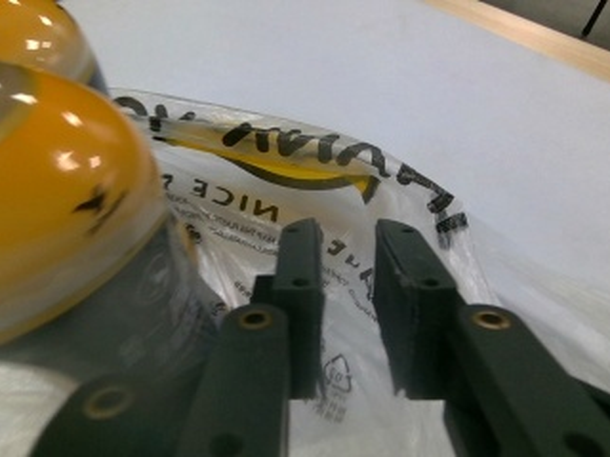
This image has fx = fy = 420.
[request] Between the point at (157, 278) and the point at (284, 355), which is further from where the shot was taken? Reply in plain English.
[reply] The more distant is the point at (157, 278).
[request] Range to the point at (492, 225)? Reply in plain English.
[reply] It's about 0.208 m away.
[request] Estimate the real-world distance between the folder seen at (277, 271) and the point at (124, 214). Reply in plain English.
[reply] The camera can't see the folder from here.
[request] Find the bag. Give the pixel, then the depth in meters.
[reply] (336, 191), 0.212 m
